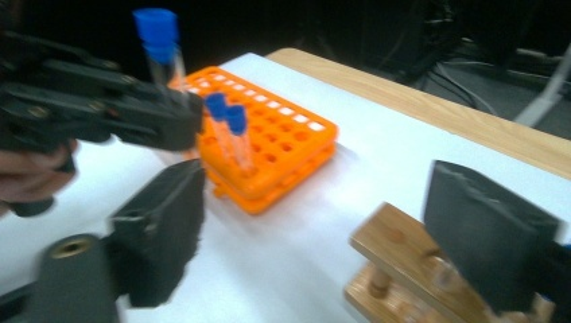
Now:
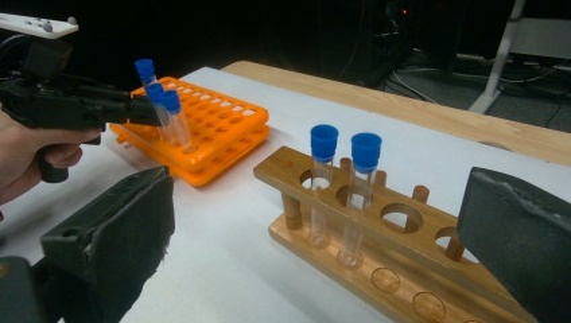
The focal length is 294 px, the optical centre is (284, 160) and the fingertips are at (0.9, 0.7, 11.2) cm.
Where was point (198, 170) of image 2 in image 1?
[258, 197]
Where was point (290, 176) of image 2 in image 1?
[405, 259]
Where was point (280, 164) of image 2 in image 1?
[389, 236]
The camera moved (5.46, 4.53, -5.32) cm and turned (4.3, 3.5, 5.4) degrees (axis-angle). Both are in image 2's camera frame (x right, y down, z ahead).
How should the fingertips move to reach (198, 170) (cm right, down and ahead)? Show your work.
Match in image 1: (258, 197)
Lens distortion: small
Without the rotation = (258, 197) rotated by (-4.3, -3.5, -5.4) degrees = (244, 223)
Parallax in y = 223 - 170 = 53 px
Pixels from centre = 223 - 160 = 63 px
Depth = (focal length × move down - pixels from centre × move ahead) / parallax = (294 × 4.53 - 63 × (-5.32)) / 53 = (1331.82 - (-335.16)) / 53 = 1666.98 / 53 = 31.5 cm
Right of the camera = (x - centre x) × depth / focal length = (198 - 284) × 31.5 / 294 = -9.2 cm
Down from the camera = (y - centre y) × depth / focal length = (170 - 160) × 31.5 / 294 = 1.1 cm
Offset = (right, down, depth) - fingertips = (-9.2, 1.1, 31.5) - (0.9, 0.7, 11.2) = (-10.1, 0.4, 20.3) cm
Would the fingertips close on that exact spot? no
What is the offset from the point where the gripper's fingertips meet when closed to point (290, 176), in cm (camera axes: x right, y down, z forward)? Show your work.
Match in image 1: (405, 259)
Lens distortion: small
Without the rotation = (405, 259) rotated by (-4.3, -3.5, -5.4) degrees = (397, 270)
Parallax in x = 397 - 290 = 107 px
Pixels from centre = 397 - 284 = 113 px
Depth = (focal length × move right - pixels from centre × move ahead) / parallax = (294 × 5.46 - 113 × (-5.32)) / 107 = (1605.24 - (-601.16)) / 107 = 2206.4 / 107 = 20.6 cm
Right of the camera = (x - centre x) × depth / focal length = (290 - 284) × 20.6 / 294 = 0.4 cm
Down from the camera = (y - centre y) × depth / focal length = (176 - 160) × 20.6 / 294 = 1.1 cm
Offset = (right, down, depth) - fingertips = (0.4, 1.1, 20.6) - (0.9, 0.7, 11.2) = (-0.5, 0.4, 9.4) cm
Would the fingertips close on that exact spot? no
